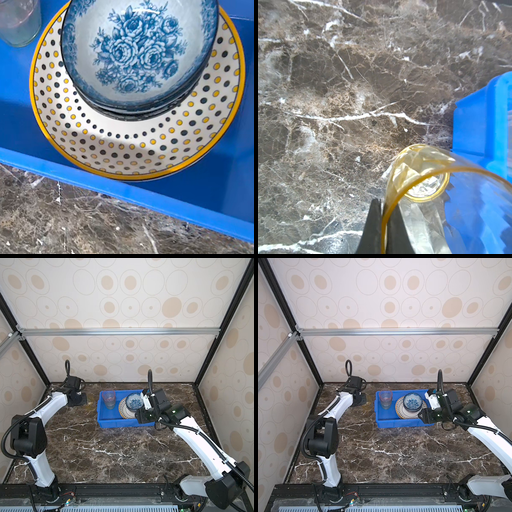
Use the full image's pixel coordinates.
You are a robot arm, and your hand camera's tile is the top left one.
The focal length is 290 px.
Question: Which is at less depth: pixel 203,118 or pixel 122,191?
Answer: Pixel 122,191

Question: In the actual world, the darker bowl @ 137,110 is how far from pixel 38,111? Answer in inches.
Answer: Approx. 4.3 inches

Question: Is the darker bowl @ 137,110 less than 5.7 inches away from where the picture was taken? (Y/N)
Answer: N

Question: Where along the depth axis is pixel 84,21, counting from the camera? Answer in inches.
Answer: Approx. 10.5 inches

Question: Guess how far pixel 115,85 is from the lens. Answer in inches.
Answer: Approx. 11.0 inches

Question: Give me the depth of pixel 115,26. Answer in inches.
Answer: Approx. 11.3 inches

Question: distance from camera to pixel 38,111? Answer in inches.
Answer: Approx. 11.5 inches

